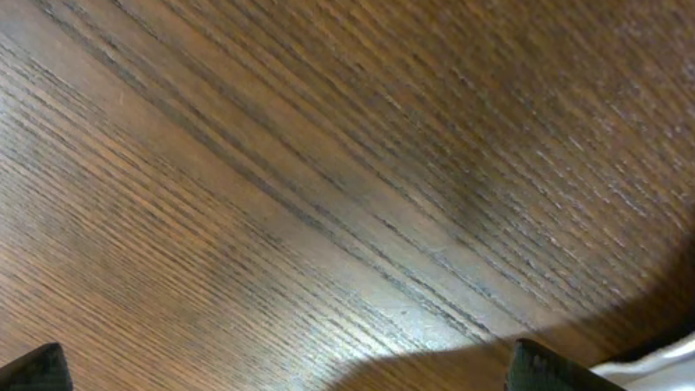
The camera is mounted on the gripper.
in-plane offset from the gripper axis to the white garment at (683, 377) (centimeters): right 11, down 2
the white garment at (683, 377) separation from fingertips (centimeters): 11
